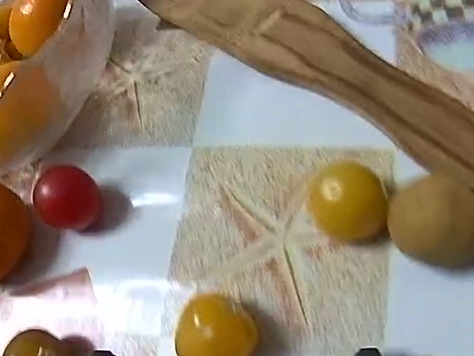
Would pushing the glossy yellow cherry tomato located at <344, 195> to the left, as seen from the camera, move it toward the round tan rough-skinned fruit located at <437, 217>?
no
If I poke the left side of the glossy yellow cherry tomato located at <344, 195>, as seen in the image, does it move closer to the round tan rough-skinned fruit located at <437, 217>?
yes
